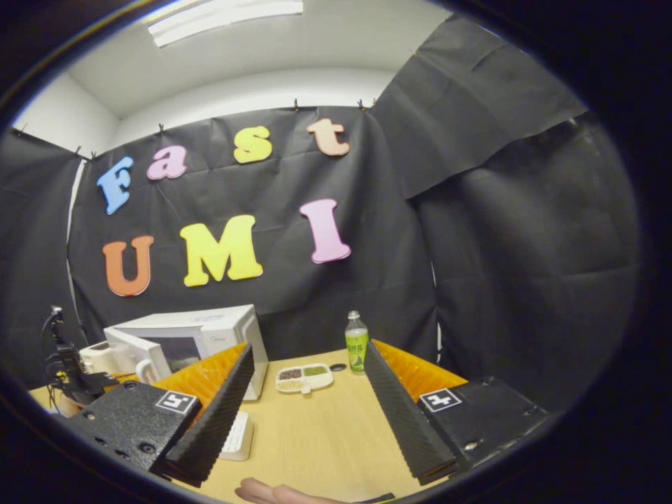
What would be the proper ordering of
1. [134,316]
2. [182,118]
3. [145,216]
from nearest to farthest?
[134,316]
[145,216]
[182,118]

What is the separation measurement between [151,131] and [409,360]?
173.9cm

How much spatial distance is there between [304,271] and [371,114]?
3.603 ft

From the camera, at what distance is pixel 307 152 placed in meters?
0.972

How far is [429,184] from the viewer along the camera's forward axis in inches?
33.25

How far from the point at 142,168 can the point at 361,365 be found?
134.0 centimetres

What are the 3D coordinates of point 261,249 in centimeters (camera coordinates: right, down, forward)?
(-29.9, -1.2, 86.7)

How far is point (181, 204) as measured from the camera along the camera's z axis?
0.803m

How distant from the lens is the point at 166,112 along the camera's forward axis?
3.177 ft

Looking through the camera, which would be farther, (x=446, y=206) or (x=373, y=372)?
(x=446, y=206)

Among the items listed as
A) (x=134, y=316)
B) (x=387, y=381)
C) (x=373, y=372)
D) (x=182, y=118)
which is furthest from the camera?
(x=182, y=118)

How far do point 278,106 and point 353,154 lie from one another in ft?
2.088

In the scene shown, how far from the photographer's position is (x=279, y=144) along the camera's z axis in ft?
3.136

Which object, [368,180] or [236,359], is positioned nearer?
[236,359]

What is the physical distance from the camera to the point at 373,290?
0.923m

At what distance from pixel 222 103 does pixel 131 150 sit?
71.9cm

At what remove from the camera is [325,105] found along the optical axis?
1.097m

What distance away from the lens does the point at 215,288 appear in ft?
2.578

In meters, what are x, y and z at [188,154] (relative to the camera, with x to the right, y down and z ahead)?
(-0.709, -0.570, 0.835)

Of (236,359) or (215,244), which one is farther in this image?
(215,244)

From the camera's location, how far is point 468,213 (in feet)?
2.262

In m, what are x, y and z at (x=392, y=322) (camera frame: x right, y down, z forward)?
(0.253, 0.339, 0.906)

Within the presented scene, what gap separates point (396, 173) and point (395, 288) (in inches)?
24.41
